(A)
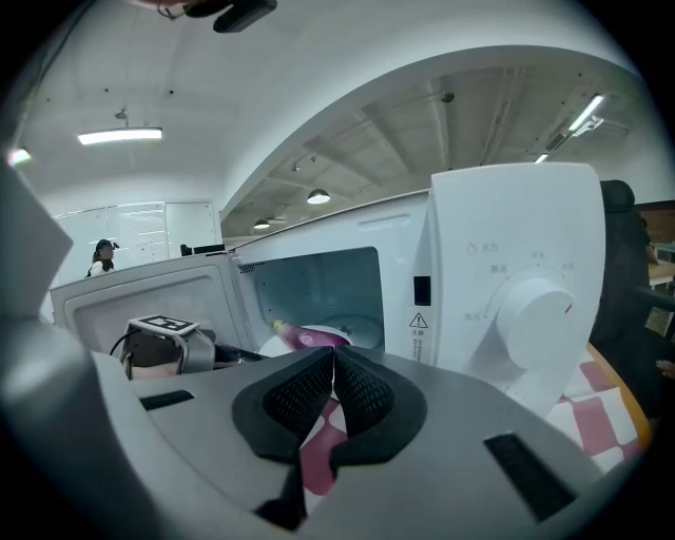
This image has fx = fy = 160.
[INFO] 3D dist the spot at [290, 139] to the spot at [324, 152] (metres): 2.59
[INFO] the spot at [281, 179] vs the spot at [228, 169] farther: spot at [281, 179]
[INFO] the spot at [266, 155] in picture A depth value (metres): 1.56
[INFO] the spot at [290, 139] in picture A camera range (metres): 1.34
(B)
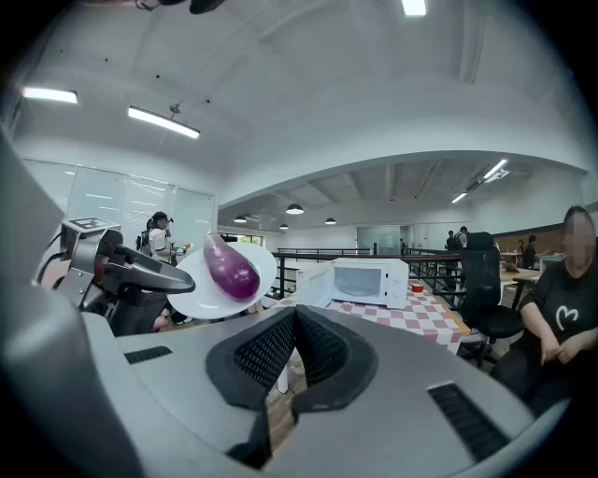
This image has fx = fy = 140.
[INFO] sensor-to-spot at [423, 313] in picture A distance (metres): 0.11
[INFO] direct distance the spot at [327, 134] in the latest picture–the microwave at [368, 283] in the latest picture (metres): 2.13
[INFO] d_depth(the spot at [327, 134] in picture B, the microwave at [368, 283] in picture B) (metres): 1.06
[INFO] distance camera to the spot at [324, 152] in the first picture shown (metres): 3.42
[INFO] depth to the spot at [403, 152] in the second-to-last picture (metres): 3.74
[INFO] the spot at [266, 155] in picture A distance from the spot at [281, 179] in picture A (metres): 3.02
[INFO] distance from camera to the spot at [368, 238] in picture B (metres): 6.74
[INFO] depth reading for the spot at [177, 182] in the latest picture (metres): 2.45
